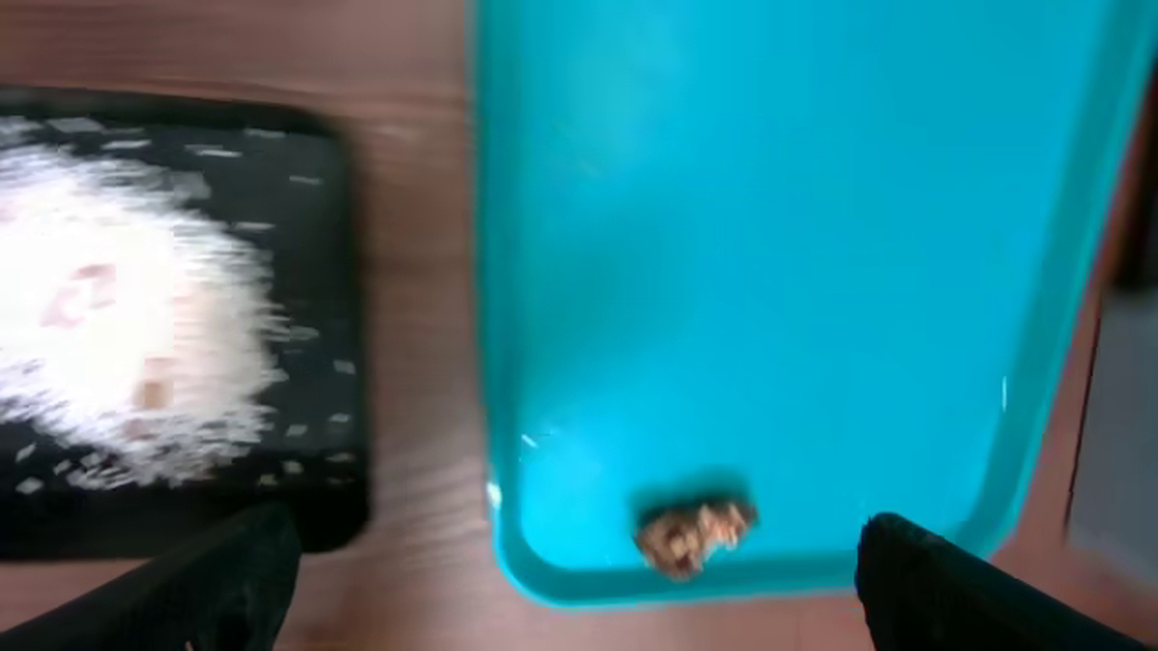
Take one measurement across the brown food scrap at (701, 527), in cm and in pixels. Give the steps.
Real span ≈ 5.6 cm
Opposite edges: (651, 563), (737, 503)
Span in the image = √((737 − 651)² + (563 − 503)²) = 105 px
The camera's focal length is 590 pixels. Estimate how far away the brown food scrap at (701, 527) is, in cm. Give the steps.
Distance from the camera = focal length × real span ÷ span in the image = 590 × 5.6 ÷ 105 = 31.5 cm
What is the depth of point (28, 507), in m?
0.27
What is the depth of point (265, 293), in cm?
25.8
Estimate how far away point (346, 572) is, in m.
0.31
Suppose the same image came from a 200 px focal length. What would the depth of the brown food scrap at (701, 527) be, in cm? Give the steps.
Distance from the camera = focal length × real span ÷ span in the image = 200 × 5.6 ÷ 105 = 10.7 cm
